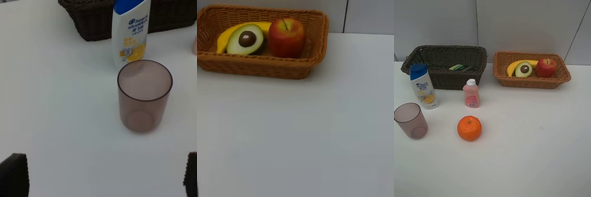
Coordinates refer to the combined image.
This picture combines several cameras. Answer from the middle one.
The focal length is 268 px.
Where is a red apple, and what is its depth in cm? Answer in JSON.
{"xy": [286, 37], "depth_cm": 53.4}
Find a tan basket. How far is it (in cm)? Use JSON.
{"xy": [250, 68], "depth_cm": 54.1}
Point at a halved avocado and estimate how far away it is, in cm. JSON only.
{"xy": [245, 39], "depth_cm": 56.5}
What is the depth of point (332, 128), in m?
0.480
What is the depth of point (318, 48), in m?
0.550
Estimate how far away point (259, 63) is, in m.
0.505
